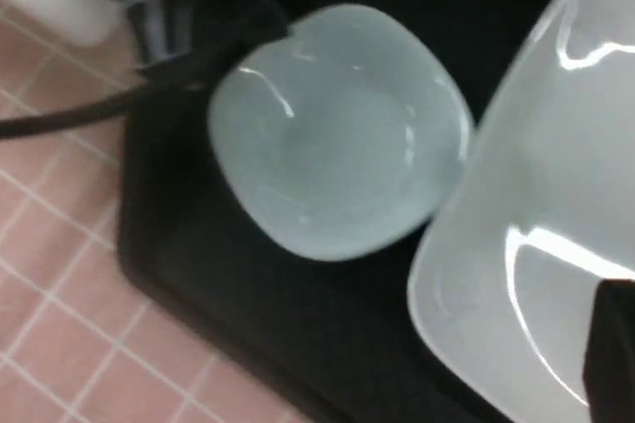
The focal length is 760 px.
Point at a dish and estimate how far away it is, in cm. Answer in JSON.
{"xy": [340, 117], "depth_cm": 41.8}
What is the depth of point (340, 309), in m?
0.386
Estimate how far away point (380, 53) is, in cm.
41.8
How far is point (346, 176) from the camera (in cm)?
40.6
